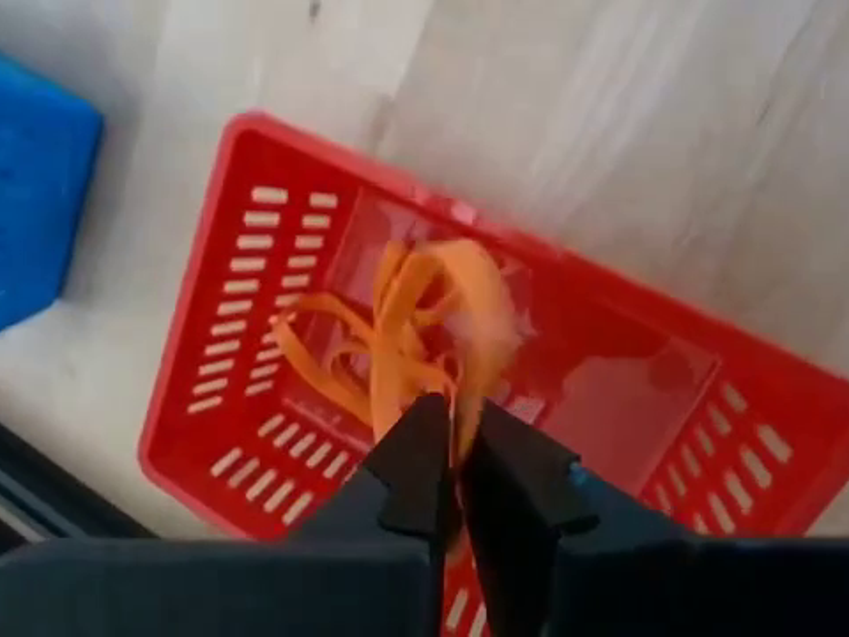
**Question:** gap between jaw tips and the red basket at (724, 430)? Roughly is fine.
**Answer:** Distance is 0.09 metres.

